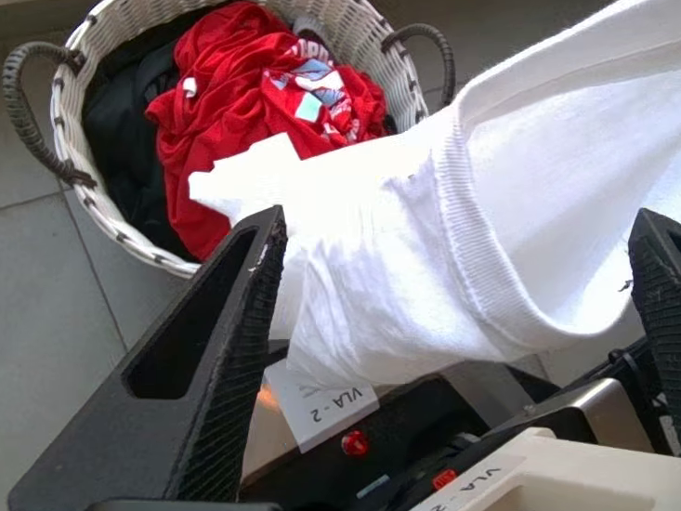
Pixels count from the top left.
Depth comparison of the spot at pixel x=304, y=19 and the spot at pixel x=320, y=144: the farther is the spot at pixel x=304, y=19.
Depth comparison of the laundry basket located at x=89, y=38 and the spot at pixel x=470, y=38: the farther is the spot at pixel x=470, y=38.
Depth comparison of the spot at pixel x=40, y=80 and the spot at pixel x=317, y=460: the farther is the spot at pixel x=40, y=80.
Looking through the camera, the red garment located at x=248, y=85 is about 65.0 centimetres away.
